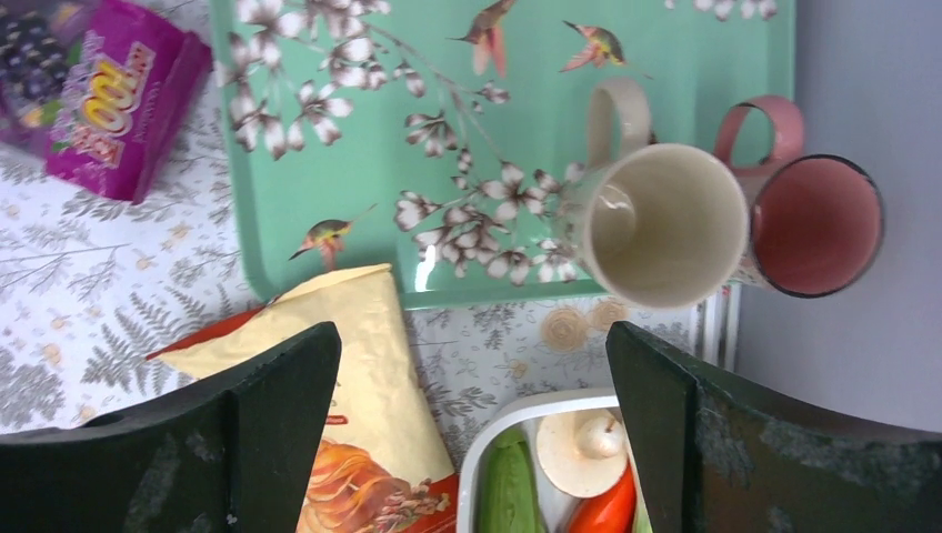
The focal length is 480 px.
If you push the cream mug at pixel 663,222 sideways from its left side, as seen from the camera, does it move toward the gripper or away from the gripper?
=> Away from the gripper.
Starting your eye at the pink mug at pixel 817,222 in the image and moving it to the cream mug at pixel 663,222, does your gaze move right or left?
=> Left.
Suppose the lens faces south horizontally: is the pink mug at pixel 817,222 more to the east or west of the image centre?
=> West.
